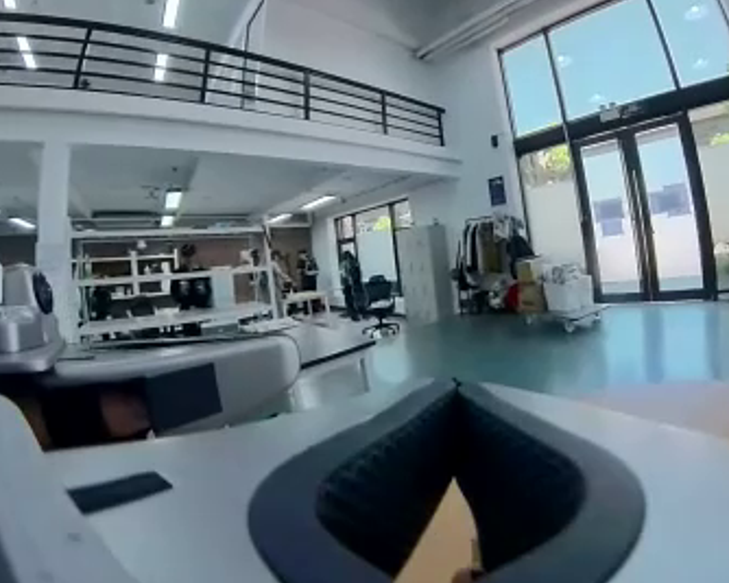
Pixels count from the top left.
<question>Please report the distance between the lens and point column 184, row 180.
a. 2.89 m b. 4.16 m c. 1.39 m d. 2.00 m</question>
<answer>b</answer>
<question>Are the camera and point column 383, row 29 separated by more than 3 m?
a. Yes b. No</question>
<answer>a</answer>
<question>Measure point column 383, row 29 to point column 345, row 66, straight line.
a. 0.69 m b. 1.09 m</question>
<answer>b</answer>
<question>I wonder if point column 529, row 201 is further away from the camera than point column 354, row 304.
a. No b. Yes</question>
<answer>a</answer>
